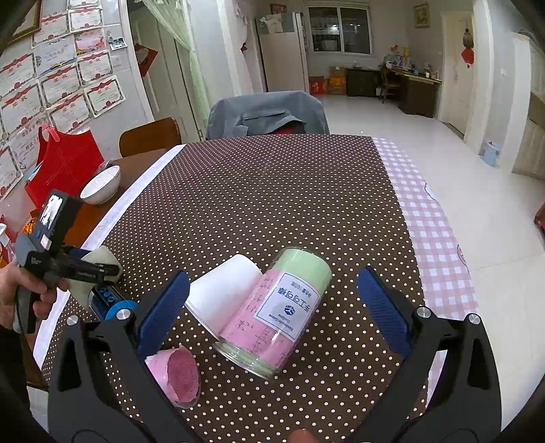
Prompt: closer to camera: the point at [311, 273] or the point at [216, 41]?
Response: The point at [311, 273]

Prompt: What's the length of the vector from the point at [138, 299] to the point at [216, 41]? Give it in cm.
Response: 227.2 cm

Prompt: The point at [124, 280] is how far from the camera? Give it in cm.
Response: 27.6 cm

Prompt: How far into the scene is the point at [107, 292], counting from the camera? Give it in cm.
Response: 18.8 cm

Prompt: For this image, determine the depth of the point at [336, 100]. Give it in cm.
Response: 345.5 cm

Prompt: At what distance from the camera does the point at [364, 264] appear? Give it in cm.
Response: 25.4 cm

Prompt: Report the depth value at the point at [138, 299]. Give it in cm.
Response: 24.8 cm

Prompt: What is the Euclidean distance between the point at [364, 264] and the point at [311, 273]? Give it in cm.
Response: 10.4 cm

